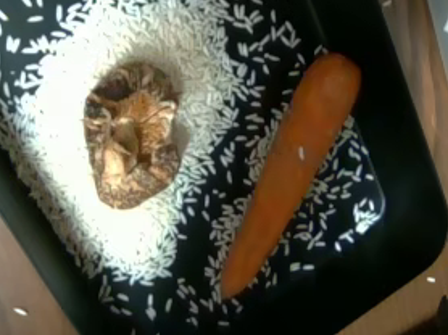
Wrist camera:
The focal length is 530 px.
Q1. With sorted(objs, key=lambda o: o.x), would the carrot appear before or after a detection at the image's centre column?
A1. after

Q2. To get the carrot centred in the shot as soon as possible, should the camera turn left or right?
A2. right

